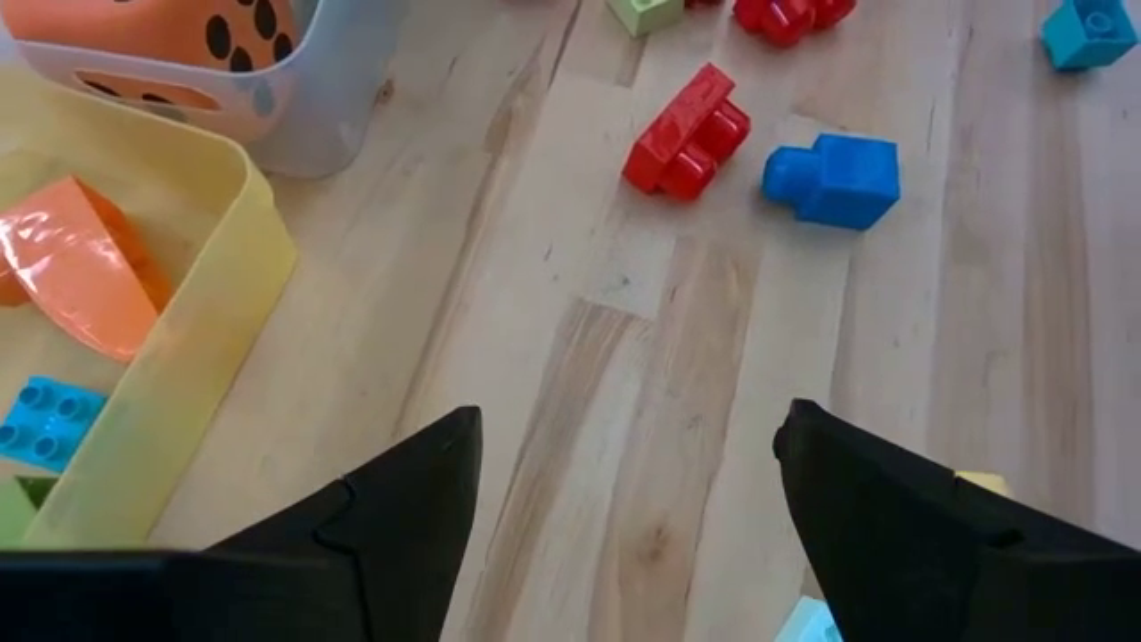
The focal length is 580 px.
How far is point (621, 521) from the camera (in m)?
0.246
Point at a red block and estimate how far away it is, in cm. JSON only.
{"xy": [690, 139], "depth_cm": 27.7}
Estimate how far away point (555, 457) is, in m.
0.253
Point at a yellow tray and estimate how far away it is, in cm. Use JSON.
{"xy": [175, 175], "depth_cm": 26.7}
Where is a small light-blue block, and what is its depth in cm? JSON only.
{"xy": [1088, 29], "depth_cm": 31.7}
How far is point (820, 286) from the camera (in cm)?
28.6
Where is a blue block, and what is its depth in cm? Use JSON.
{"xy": [54, 412], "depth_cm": 23.0}
